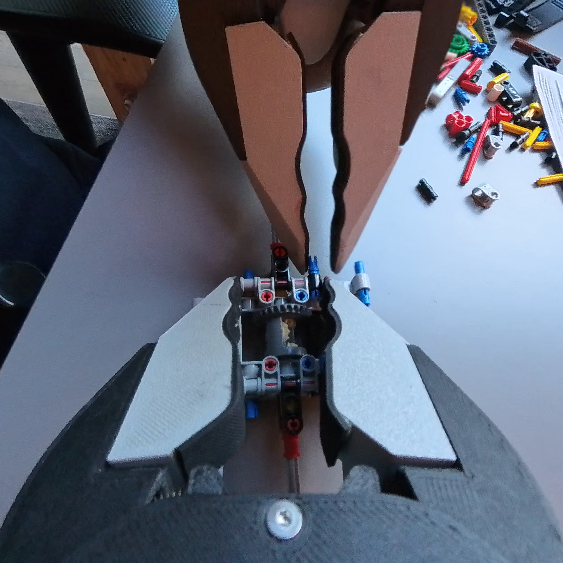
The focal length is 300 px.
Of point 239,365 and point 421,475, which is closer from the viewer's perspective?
point 421,475

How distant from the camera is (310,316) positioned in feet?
0.48

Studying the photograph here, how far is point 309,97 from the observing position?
238 millimetres

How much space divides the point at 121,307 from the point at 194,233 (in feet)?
0.19

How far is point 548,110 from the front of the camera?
235 mm

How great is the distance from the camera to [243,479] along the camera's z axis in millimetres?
129

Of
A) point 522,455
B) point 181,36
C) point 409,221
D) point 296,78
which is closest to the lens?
point 296,78

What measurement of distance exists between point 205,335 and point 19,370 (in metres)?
0.12

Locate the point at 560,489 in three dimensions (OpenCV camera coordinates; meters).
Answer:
(0.132, 0.099, 0.134)

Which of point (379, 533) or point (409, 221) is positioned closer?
point (379, 533)

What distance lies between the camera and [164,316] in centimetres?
16.0

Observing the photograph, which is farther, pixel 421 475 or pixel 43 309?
pixel 43 309

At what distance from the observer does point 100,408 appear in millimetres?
70

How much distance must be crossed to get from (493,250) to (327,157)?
0.398 ft

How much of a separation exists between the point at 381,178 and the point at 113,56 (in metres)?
1.05

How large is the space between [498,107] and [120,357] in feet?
1.00

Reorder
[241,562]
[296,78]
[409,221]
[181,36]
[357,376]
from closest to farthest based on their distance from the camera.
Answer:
[241,562] < [357,376] < [296,78] < [409,221] < [181,36]

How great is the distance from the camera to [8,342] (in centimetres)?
19.1

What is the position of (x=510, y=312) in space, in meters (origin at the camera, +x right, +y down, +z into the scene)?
(0.131, 0.019, 0.172)

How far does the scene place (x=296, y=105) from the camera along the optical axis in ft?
0.40

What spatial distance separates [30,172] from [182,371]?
0.793ft

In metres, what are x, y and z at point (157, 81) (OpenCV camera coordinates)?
(-0.090, -0.142, 0.235)

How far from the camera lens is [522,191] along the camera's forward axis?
21.2 cm
